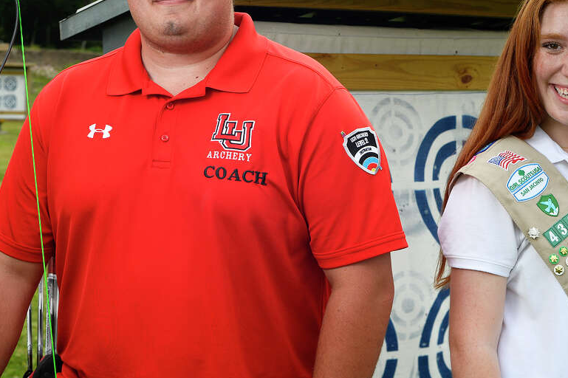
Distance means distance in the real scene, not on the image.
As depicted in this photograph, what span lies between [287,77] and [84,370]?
2.89 feet

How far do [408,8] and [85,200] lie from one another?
2.09m

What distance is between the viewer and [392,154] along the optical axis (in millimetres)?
3899

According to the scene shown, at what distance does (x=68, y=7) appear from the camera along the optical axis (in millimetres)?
56530

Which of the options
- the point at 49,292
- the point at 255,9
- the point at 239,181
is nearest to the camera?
the point at 239,181

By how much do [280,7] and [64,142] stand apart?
1.58 m

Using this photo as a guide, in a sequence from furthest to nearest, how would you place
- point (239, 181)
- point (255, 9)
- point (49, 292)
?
1. point (255, 9)
2. point (49, 292)
3. point (239, 181)

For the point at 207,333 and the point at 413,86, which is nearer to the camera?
the point at 207,333

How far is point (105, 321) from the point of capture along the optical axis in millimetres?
2148

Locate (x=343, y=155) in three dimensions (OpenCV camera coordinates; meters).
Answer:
(0.14, -0.08, 2.03)

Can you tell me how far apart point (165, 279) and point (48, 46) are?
185 ft

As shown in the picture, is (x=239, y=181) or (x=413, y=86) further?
(x=413, y=86)

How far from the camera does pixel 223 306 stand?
6.71 feet

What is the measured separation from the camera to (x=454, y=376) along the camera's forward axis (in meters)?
2.13

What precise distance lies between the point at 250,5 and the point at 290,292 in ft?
5.51

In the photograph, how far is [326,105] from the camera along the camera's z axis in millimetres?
2061

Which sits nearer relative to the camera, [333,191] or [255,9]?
[333,191]

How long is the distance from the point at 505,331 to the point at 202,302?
2.35ft

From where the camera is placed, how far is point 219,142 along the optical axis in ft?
6.73

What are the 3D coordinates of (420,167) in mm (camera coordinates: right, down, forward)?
(602, -93, 3968)

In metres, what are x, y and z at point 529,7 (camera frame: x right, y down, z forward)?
(0.61, -0.45, 2.24)

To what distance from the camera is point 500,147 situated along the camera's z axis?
2.23m

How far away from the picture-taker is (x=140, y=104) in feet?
7.05
